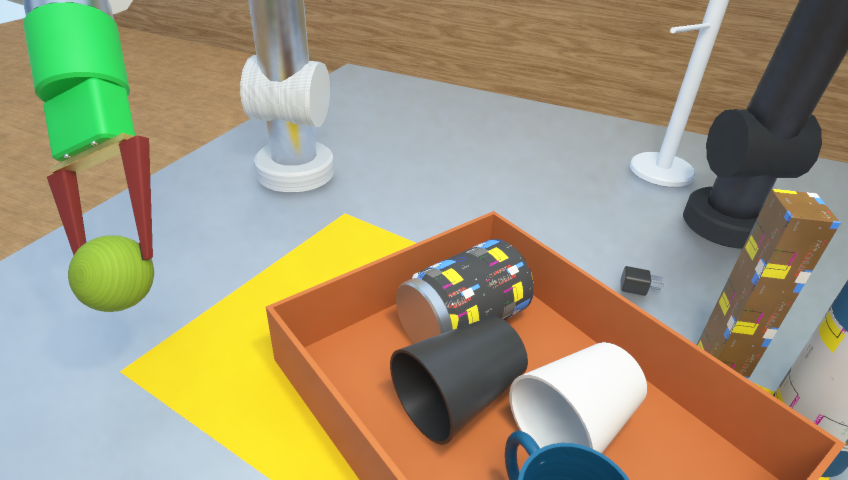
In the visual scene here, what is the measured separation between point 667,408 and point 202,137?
2.679m

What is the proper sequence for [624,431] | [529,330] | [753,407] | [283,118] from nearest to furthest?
[753,407] → [624,431] → [529,330] → [283,118]

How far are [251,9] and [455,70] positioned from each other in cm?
267.7

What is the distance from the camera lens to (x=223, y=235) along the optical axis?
2.438 ft

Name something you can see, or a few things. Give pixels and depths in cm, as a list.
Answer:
- cup (459, 375): 46.2 cm

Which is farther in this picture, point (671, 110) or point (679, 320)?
point (671, 110)

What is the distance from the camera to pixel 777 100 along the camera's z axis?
2.201 feet

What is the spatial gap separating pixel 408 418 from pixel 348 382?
73mm

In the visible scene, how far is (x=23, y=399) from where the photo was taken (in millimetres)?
521

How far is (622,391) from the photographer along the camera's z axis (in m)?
0.465

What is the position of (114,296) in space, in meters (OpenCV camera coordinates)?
(-0.254, 0.046, 0.456)

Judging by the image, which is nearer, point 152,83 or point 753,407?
point 753,407

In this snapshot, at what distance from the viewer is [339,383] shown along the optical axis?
54.9 centimetres

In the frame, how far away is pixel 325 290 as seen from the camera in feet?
1.843

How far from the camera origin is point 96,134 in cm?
47.2

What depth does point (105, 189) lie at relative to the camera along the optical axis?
7.664 ft

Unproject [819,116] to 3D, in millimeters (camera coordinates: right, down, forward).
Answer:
(1882, -588, 2640)

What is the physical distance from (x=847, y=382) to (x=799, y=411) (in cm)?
5.5
